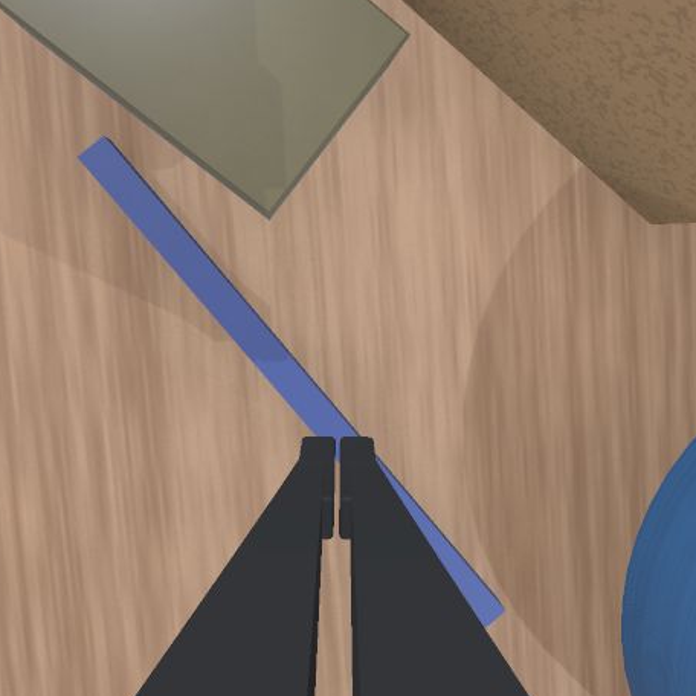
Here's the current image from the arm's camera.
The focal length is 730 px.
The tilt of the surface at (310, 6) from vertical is 90 deg.
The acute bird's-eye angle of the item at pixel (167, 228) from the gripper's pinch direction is 50 deg.
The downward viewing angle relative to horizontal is 79 deg.
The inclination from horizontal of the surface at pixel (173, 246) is 0 deg.
